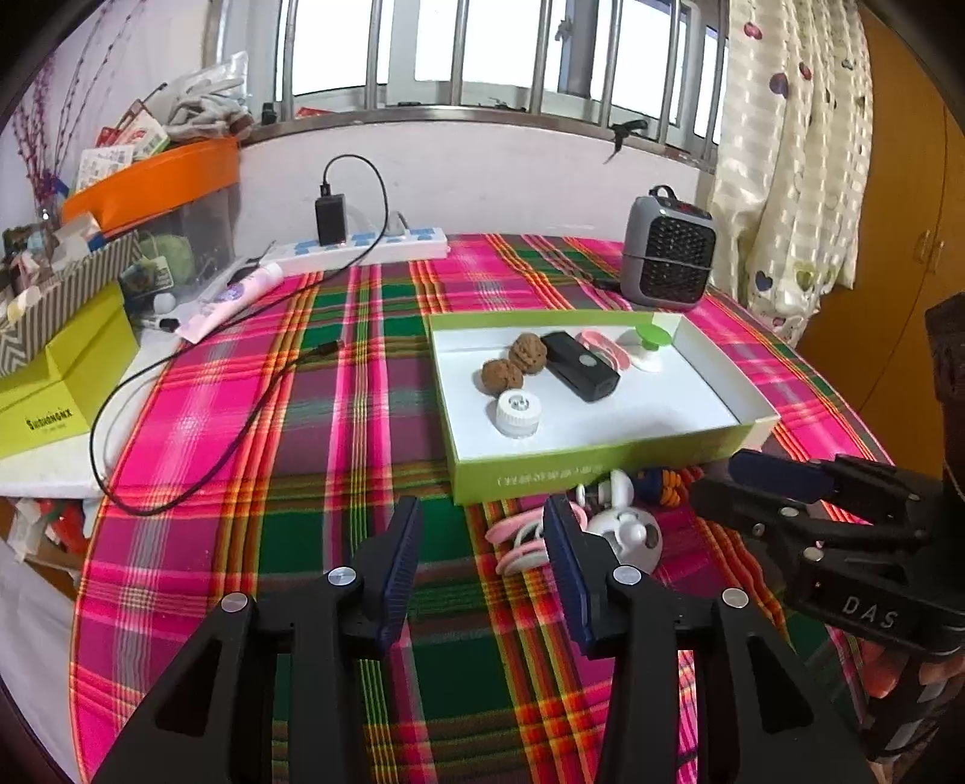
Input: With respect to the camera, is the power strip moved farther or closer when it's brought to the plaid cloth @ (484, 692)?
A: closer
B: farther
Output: A
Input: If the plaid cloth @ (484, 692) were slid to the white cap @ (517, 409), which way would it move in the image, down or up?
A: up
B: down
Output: A
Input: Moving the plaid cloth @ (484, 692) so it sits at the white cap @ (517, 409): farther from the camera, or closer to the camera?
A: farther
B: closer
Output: A
